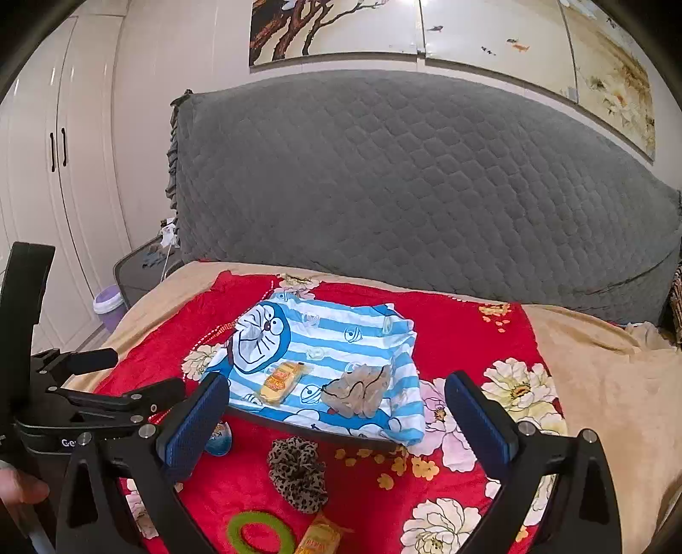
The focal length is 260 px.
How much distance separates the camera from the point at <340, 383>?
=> 38.5 centimeters
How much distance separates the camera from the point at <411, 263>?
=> 67.7 centimeters
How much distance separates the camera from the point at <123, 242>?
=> 120.4 centimeters
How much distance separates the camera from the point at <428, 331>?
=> 49.7 centimeters
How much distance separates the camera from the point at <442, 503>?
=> 22.6 centimeters
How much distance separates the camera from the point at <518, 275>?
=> 61.0 centimeters
